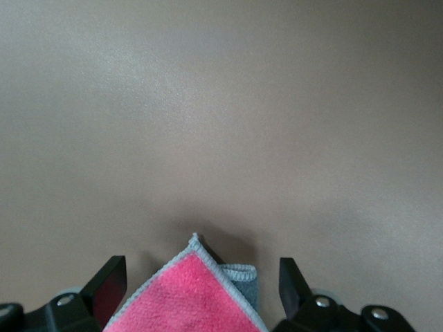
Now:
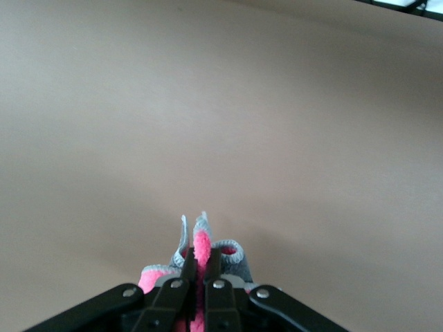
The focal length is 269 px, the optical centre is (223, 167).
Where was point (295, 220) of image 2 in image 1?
[94, 234]
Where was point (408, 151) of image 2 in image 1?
[347, 144]
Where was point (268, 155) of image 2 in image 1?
[69, 88]
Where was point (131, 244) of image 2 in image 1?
out of view
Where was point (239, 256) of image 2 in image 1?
moved
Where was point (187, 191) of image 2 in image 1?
out of view
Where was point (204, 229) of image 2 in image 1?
moved
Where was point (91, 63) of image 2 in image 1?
out of view
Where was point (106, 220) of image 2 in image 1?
out of view
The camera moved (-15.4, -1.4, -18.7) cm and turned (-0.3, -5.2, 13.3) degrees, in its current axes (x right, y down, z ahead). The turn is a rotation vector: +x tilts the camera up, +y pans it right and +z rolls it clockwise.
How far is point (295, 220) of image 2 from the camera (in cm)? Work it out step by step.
In image 1: (94, 234)
Lens distortion: small
Corrected for the turn = (94, 234) rotated by (0.3, 5.2, -13.3) degrees = (141, 254)
Parallax in x = 141 - 295 = -154 px
Pixels from centre = 141 - 223 = -82 px
Depth = (focal length * move right - pixels from centre * move ahead) / parallax = (269 * (-15.4) - (-82) * (-18.7)) / (-154) = (-4142.6 - 1533.4) / (-154) = -5676 / (-154) = 36.9 cm
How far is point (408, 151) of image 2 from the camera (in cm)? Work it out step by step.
In image 1: (347, 144)
Lens distortion: small
Corrected for the turn = (347, 144) rotated by (0.3, 5.2, -13.3) degrees = (368, 109)
Parallax in y = 109 - 151 = -42 px
Pixels from centre = 109 - 167 = -58 px
Depth = (focal length * move down - pixels from centre * move ahead) / parallax = (269 * (-1.4) - (-58) * (-18.7)) / (-42) = (-376.6 - 1084.6) / (-42) = -1461.2 / (-42) = 34.8 cm
